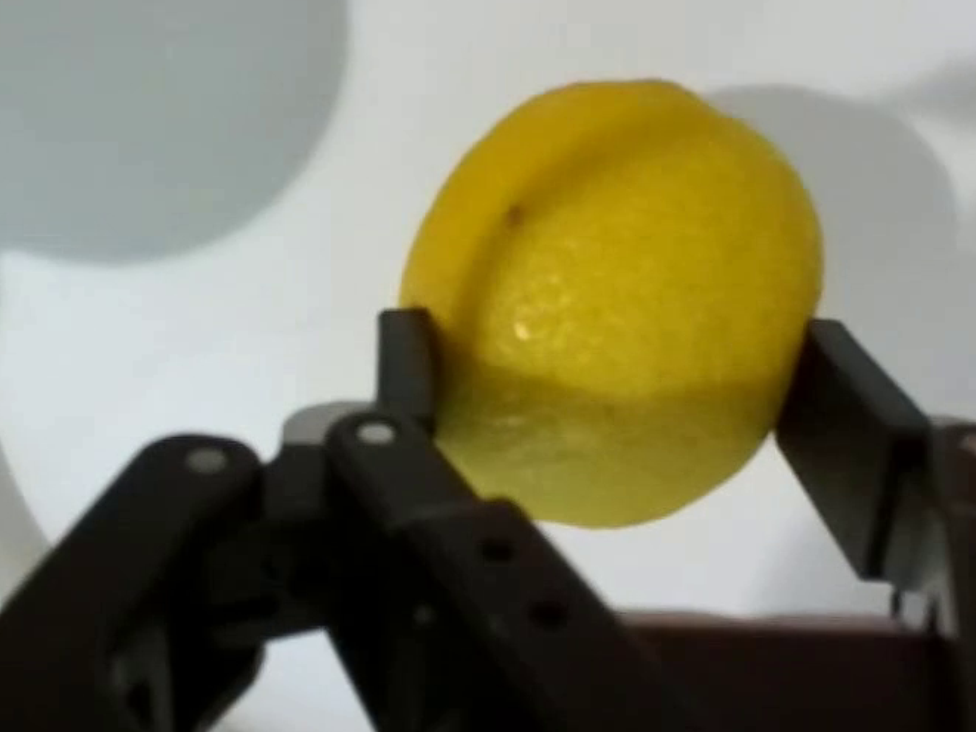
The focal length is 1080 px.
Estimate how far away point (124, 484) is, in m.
0.112
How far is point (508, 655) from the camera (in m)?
0.083
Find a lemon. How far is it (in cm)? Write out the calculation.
Position in the image: (619, 248)
Endpoints: (417, 233), (793, 368)
Size in the image = √((793 - 417)² + (368 - 233)²) = 400 px
Physical size ≈ 5.9 cm
Depth = focal length · physical size / size in the image = 1080 · 5.9 / 400 = 15.9 cm
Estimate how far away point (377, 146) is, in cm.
22.3
